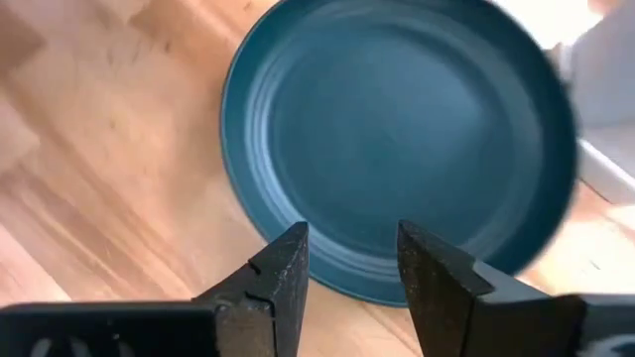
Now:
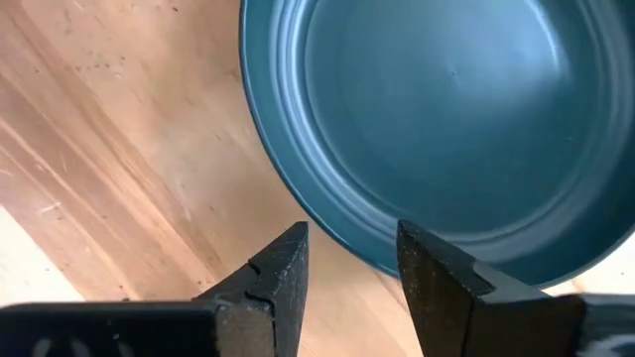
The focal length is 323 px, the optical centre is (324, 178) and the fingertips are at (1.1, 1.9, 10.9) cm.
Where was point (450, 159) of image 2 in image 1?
[403, 200]
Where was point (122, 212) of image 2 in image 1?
[153, 286]
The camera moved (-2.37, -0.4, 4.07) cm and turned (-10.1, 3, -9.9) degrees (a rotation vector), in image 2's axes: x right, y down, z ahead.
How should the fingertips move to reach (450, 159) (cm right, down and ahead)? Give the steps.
Same point in image 1: (403, 200)
Lens distortion: small
With the camera's turn undone = (403, 200) rotated by (10.1, -3, 9.9) degrees = (385, 155)
Disparity in x = 385 - 450 = -65 px
Pixels from centre = 385 - 324 = 61 px
Depth = (focal length · move right - pixels from centre · move ahead) / disparity = (323 · (-2.37) - 61 · 4.07) / (-65) = (-765.51 - 248.27) / (-65) = -1013.78 / (-65) = 15.6 cm
Right of the camera = (x - centre x) · depth / focal length = (450 - 324) · 15.6 / 323 = 6.1 cm
Down from the camera = (y - centre y) · depth / focal length = (159 - 178) · 15.6 / 323 = -0.9 cm
Offset = (right, down, depth) - fingertips = (6.1, -0.9, 15.6) - (1.1, 1.9, 10.9) = (5.0, -2.8, 4.7) cm
If I closed now, would that point be between the fingertips? no
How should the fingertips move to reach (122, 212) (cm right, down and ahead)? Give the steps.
Same point in image 1: (153, 286)
Lens distortion: small
With the camera's turn undone = (153, 286) rotated by (10.1, -3, 9.9) degrees = (126, 196)
Disparity in y = 196 - 212 = -16 px
Pixels from centre = 196 - 178 = 18 px
Depth = (focal length · move down - pixels from centre · move ahead) / disparity = (323 · (-0.4) - 18 · 4.07) / (-16) = (-129.2 - 73.26) / (-16) = -202.46 / (-16) = 12.7 cm
Right of the camera = (x - centre x) · depth / focal length = (122 - 324) · 12.7 / 323 = -7.9 cm
Down from the camera = (y - centre y) · depth / focal length = (212 - 178) · 12.7 / 323 = 1.3 cm
Offset = (right, down, depth) - fingertips = (-7.9, 1.3, 12.7) - (1.1, 1.9, 10.9) = (-9.0, -0.6, 1.8) cm
If I closed now, would that point be between the fingertips? no
